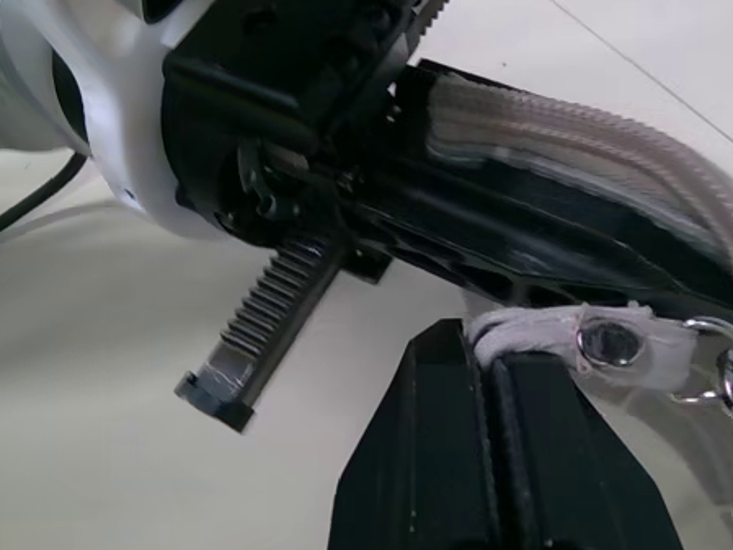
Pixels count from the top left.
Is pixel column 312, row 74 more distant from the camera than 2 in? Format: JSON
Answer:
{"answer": true}
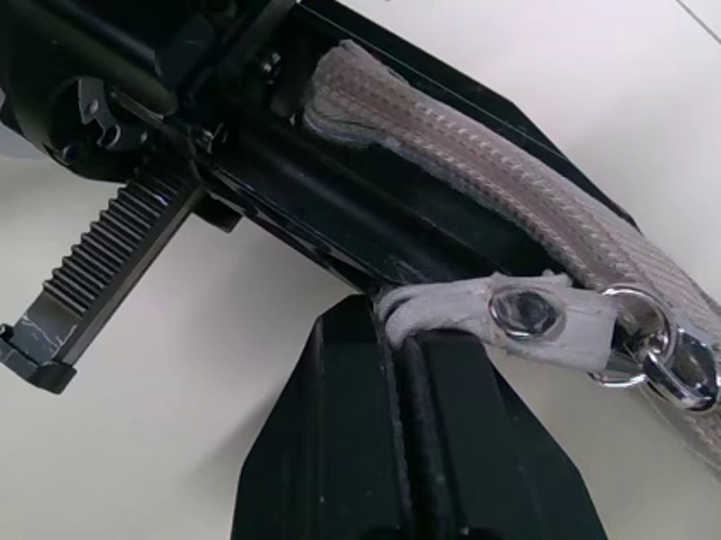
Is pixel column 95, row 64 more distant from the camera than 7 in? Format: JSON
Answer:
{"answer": false}
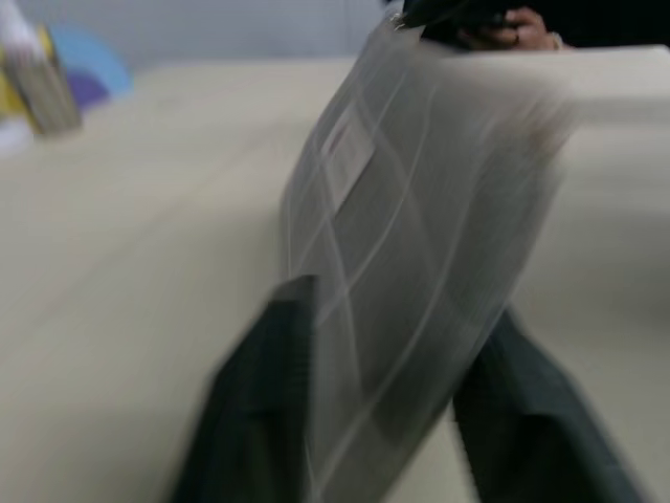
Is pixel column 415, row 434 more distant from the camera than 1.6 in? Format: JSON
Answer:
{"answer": true}
